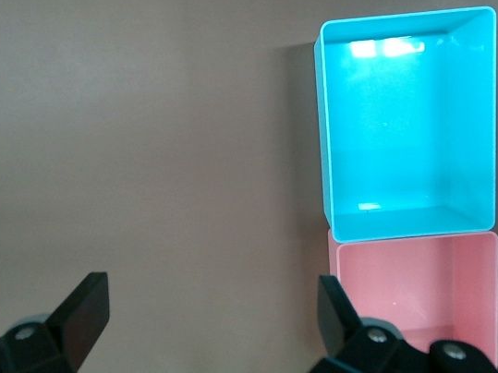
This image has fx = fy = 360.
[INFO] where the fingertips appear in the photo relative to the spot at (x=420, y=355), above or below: Above.
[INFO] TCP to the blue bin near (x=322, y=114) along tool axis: 0.395m.
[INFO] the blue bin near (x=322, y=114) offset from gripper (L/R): Right: 0.142m.
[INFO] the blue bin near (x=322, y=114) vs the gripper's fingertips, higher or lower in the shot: Higher.
